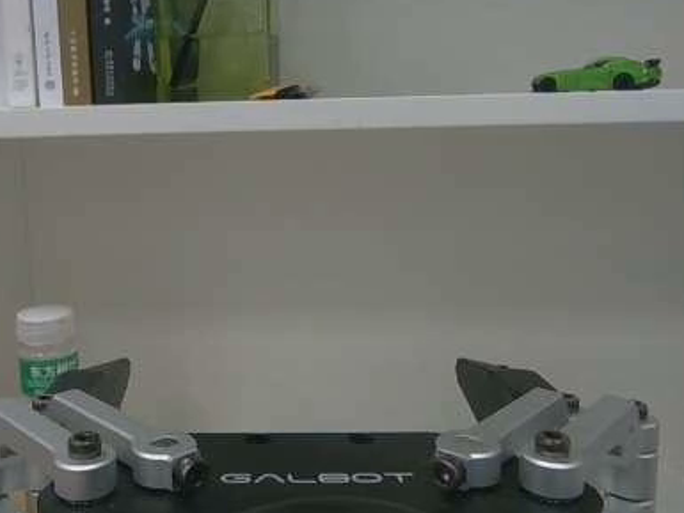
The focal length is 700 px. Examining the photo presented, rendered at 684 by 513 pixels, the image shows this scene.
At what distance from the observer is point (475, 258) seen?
67.3 cm

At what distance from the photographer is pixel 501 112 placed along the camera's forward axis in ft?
1.353

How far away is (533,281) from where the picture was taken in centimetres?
67.8

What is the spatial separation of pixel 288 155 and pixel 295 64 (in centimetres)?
8.3

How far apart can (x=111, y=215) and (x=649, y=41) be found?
0.514m

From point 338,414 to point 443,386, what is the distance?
105mm

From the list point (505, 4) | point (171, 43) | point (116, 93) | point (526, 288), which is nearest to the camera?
point (116, 93)

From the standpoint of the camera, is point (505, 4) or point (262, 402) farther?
point (262, 402)

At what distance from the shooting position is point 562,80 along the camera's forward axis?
0.495 metres

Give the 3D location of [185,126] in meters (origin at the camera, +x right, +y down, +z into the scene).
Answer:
(-0.094, -0.078, 0.411)

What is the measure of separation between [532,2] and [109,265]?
1.509 ft

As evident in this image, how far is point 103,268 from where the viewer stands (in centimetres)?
66.4

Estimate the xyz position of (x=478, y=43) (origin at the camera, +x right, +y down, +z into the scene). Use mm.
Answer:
(121, -191, 635)

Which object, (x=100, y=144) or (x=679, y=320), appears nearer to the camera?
(x=100, y=144)

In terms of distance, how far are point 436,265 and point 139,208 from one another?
28.6cm

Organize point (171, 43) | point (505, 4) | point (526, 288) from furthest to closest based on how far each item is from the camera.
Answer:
1. point (526, 288)
2. point (505, 4)
3. point (171, 43)

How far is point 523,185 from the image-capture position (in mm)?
660

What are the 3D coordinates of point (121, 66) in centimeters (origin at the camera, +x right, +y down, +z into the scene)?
(-14.9, -12.9, 45.4)

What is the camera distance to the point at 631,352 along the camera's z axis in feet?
2.280

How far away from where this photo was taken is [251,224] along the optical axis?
660 millimetres

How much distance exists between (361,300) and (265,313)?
0.093 metres

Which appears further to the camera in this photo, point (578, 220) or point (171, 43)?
point (578, 220)

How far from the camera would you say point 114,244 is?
0.660 meters
